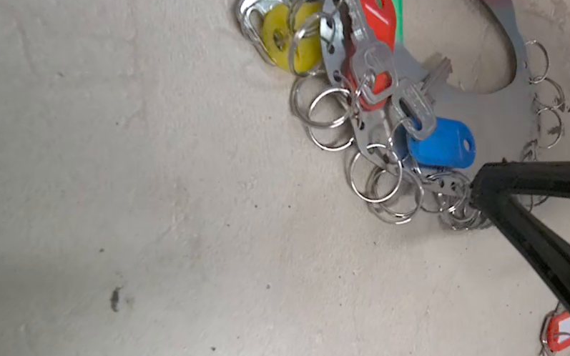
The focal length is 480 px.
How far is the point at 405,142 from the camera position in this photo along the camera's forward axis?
21.0 cm

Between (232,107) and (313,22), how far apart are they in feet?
0.153

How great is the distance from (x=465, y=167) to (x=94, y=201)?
0.164m

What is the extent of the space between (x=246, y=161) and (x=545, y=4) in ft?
0.799

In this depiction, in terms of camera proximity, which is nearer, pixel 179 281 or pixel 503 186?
pixel 179 281

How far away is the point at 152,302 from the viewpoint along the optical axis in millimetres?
153

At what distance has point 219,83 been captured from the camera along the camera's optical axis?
17.4 centimetres

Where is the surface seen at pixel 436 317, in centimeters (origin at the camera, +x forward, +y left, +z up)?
(22.0, -7.4, -6.4)

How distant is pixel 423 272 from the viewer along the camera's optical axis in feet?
0.713

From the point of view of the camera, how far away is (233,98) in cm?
17.6

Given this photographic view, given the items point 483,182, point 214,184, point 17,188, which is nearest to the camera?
point 17,188

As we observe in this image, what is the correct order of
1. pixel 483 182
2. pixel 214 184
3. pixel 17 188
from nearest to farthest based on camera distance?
pixel 17 188
pixel 214 184
pixel 483 182

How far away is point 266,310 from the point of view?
172mm

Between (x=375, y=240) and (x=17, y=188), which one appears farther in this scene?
(x=375, y=240)

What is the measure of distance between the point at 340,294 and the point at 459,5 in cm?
15.7

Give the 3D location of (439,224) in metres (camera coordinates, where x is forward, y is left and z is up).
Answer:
(0.227, -0.076, -0.021)

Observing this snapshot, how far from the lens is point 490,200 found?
7.55 inches

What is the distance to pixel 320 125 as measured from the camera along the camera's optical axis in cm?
19.4

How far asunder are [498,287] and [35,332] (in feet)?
0.709

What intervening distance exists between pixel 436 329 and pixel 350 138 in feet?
0.318

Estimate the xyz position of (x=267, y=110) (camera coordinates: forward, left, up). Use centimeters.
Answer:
(18.2, 0.5, 2.1)

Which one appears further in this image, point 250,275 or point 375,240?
point 375,240

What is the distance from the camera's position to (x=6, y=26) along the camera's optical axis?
145 mm
